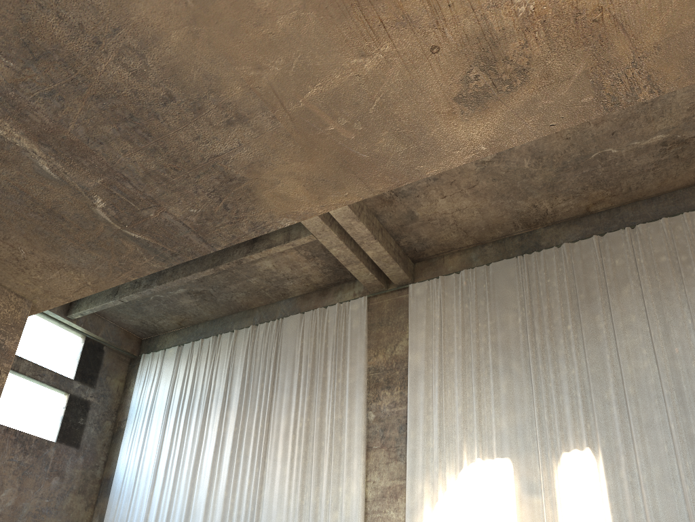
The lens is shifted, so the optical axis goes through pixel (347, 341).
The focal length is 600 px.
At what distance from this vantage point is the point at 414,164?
11.9ft

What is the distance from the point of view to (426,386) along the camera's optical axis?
12265 millimetres

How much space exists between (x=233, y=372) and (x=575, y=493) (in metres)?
8.85

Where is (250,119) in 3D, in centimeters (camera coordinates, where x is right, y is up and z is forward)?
(-55, 126, 338)

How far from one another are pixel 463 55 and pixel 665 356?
29.0ft

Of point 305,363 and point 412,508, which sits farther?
point 305,363

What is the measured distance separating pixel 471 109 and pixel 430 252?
1050 cm

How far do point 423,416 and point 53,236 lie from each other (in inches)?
343

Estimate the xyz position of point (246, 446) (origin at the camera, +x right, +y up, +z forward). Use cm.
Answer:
(-240, -246, 1409)

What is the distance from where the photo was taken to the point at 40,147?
12.0 ft

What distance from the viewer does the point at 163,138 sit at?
3550mm

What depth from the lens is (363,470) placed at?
40.1 ft

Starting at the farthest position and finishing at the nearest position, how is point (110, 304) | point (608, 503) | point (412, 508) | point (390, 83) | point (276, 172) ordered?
point (110, 304), point (412, 508), point (608, 503), point (276, 172), point (390, 83)

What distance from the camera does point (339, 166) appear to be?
145 inches

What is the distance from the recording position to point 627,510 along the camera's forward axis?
9.44 m

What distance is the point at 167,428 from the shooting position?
622 inches

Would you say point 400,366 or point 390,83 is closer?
point 390,83

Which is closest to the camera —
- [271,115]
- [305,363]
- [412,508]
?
[271,115]

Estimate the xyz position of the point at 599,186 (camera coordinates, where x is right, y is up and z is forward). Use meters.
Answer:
(4.85, 2.98, 11.48)

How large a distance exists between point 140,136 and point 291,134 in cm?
91

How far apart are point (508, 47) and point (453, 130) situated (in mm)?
563

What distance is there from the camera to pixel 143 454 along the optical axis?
15821 millimetres
